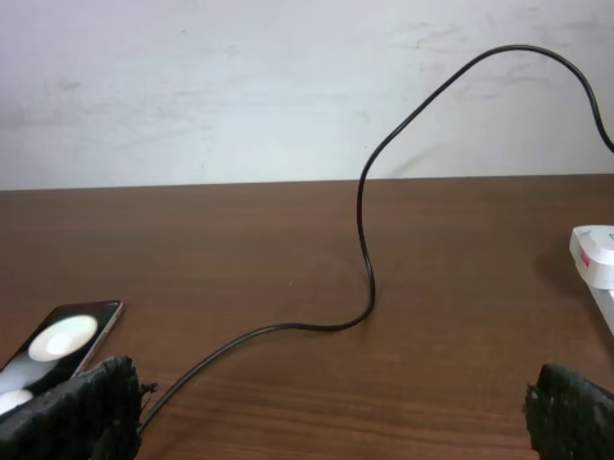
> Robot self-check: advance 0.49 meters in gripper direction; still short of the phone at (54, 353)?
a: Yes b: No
b
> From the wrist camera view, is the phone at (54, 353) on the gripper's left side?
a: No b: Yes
b
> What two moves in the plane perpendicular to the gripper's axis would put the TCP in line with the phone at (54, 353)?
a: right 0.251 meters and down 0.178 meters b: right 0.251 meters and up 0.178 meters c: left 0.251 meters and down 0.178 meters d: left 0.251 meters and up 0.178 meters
c
